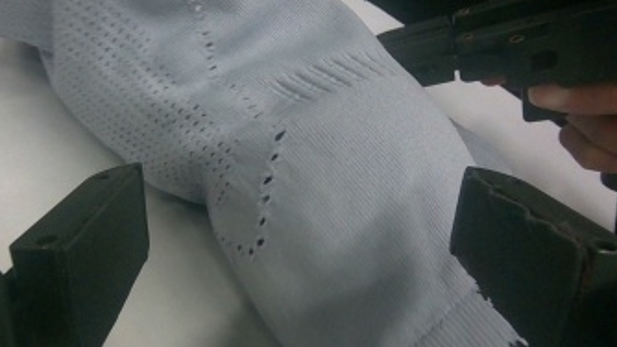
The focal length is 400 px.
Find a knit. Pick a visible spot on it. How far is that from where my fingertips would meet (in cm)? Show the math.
Where the fingertips would meet: at (301, 199), depth ≈ 11.2 cm
Knit: at (316, 167), depth ≈ 14.1 cm
Ahead = object depth - fingertip depth = 14.1 - 11.2 = 2.9 cm
Right of the fingertips ≈ 0.8 cm
Down from the fingertips ≈ -1.0 cm
Straight-line distance = sqrt(ahead^2 + right^2 + down^2) = sqrt(2.9^2 + 0.8^2 + (-1.0)^2) = 3.2 cm
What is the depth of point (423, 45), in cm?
18.4
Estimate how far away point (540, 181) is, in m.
0.27
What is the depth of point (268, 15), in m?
0.16
